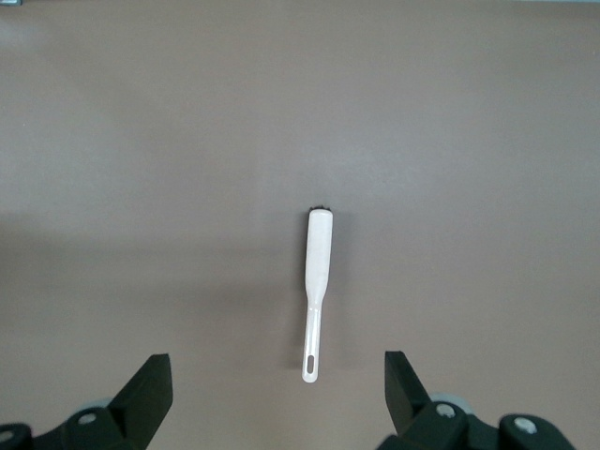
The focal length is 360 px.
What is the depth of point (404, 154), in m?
0.620
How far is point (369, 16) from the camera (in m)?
0.601
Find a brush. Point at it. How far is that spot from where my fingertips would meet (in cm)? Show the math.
Where the fingertips would meet: at (278, 358), depth ≈ 16.4 cm
Brush: at (318, 272), depth ≈ 60.3 cm
Forward = object depth − fingertip depth = 60.3 − 16.4 = 43.9 cm
Right of the fingertips ≈ 3.7 cm
Down from the fingertips ≈ 1.6 cm
Straight-line distance = √(forward² + right² + down²) = √(43.9² + 3.7² + 1.6²) = 44.1 cm
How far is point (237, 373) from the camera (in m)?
0.657
